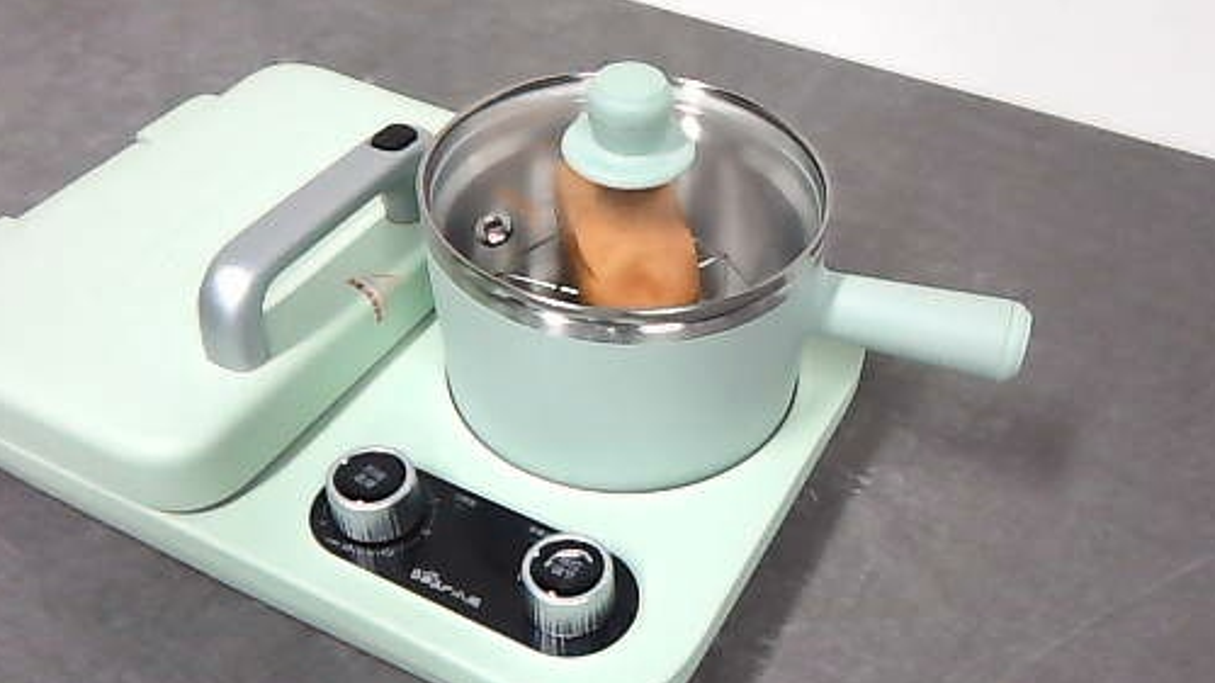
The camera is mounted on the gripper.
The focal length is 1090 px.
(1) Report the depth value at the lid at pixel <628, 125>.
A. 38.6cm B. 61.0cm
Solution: A
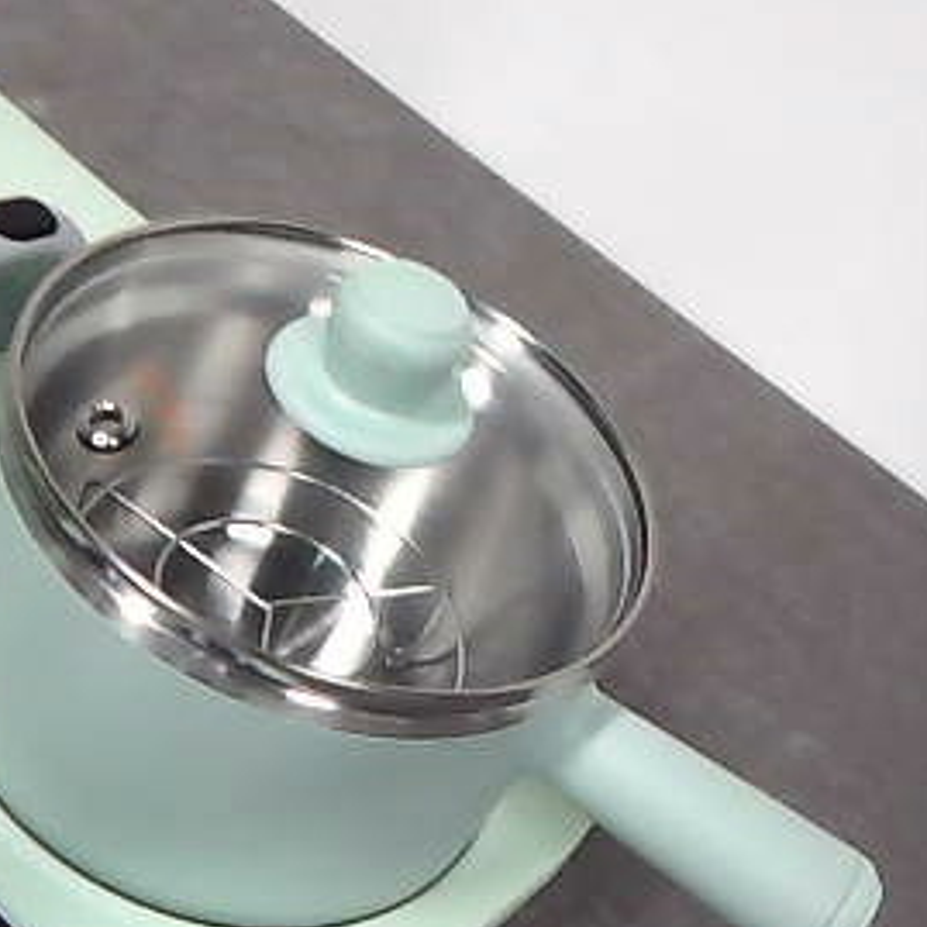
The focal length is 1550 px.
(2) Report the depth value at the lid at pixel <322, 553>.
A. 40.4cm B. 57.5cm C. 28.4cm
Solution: A
